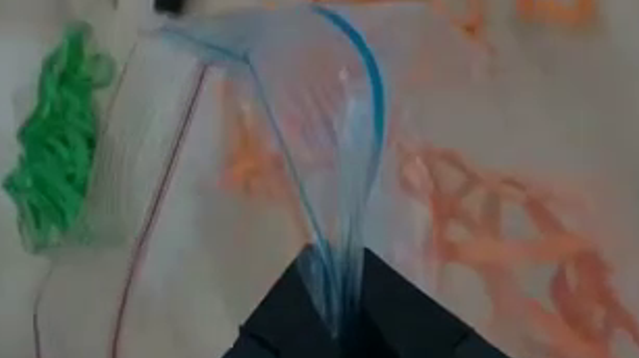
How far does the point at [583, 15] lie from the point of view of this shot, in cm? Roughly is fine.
26 centimetres
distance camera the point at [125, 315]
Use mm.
385 millimetres
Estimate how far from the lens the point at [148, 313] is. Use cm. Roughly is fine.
37 centimetres
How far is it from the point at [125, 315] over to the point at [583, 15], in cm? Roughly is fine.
28 centimetres
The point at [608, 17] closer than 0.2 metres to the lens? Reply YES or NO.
NO
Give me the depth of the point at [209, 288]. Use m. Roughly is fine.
0.35 metres
